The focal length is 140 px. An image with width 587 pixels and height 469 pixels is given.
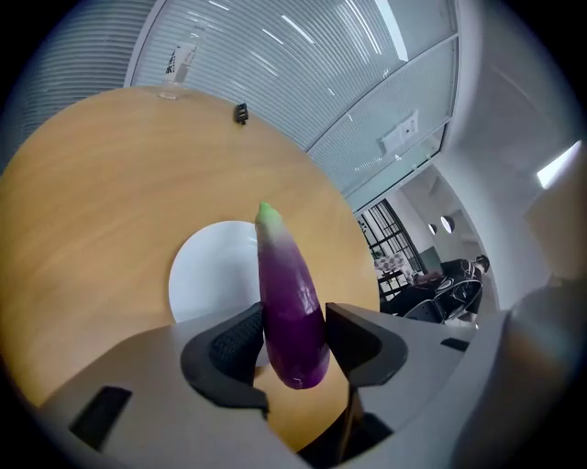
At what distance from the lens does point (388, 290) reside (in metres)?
2.164

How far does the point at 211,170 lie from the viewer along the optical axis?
192mm

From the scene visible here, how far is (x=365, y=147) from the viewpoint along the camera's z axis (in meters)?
1.050

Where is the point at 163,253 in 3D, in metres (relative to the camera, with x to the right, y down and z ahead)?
(-0.119, 0.016, 0.101)

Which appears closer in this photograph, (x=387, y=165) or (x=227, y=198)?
(x=227, y=198)

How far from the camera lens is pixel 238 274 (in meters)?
0.136

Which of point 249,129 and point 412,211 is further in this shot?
point 412,211

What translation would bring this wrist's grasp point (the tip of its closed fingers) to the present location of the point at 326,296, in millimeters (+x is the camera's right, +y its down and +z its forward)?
(49, 48, 109)

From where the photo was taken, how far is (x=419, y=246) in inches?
137.09

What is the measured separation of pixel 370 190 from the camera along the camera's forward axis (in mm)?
1913

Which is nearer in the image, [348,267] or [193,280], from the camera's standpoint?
[193,280]

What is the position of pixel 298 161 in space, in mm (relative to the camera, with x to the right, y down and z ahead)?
(26, -299, 514)

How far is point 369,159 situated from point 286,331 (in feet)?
5.422

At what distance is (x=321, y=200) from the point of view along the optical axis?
1.443ft

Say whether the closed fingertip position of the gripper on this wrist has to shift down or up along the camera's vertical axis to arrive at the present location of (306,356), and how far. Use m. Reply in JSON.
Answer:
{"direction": "down", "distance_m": 0.031}

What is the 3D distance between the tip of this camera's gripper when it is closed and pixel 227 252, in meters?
0.090

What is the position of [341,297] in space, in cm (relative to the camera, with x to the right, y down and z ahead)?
(9.5, 11.7, 24.6)

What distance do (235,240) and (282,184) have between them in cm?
21.8

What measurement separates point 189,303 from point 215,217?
104 mm

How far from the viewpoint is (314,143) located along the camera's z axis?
34.68 inches

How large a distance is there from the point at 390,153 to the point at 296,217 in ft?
5.503

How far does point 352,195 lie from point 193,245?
2.090m

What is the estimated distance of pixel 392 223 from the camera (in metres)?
2.322

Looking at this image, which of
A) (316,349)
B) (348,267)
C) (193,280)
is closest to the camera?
(316,349)

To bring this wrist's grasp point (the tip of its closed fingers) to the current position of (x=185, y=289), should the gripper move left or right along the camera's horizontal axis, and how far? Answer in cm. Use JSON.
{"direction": "left", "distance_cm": 9.7}

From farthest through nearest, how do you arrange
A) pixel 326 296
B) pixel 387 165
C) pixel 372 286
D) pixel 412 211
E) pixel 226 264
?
1. pixel 412 211
2. pixel 387 165
3. pixel 372 286
4. pixel 326 296
5. pixel 226 264

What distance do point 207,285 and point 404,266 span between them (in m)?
2.100
